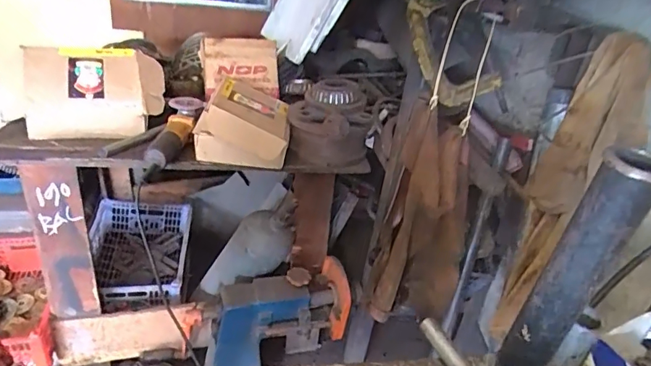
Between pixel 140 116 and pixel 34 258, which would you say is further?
pixel 34 258

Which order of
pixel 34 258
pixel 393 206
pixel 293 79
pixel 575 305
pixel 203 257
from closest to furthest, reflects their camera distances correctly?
pixel 575 305 < pixel 393 206 < pixel 293 79 < pixel 34 258 < pixel 203 257

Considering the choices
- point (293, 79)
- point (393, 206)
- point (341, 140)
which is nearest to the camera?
point (393, 206)

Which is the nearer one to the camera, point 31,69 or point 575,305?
point 575,305

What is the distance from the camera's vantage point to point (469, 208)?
4.082 feet

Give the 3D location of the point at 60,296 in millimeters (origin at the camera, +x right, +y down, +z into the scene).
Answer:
(-715, 306, 1262)

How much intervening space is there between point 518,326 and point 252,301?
0.853m

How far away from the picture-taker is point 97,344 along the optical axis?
1.334 meters

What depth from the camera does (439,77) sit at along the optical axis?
1020 mm

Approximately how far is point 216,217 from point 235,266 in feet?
1.865

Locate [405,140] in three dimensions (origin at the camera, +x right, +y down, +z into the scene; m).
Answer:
(0.185, -0.099, 1.082)

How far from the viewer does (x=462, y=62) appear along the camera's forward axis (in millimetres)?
1203

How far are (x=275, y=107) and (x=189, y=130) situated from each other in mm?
234

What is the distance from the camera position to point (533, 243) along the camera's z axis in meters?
1.012

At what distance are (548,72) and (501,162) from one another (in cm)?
24.5

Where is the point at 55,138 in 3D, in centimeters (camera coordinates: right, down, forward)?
(-62.9, -10.4, 109.0)

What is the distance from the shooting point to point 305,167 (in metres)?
1.195

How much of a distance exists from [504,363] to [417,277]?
0.666 meters

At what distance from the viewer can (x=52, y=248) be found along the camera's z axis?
1.186 m

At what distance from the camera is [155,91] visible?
46.98 inches

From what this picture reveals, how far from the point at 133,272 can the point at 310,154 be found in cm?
81.7

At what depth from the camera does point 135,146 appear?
1.114 metres

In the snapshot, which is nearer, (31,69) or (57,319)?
(31,69)
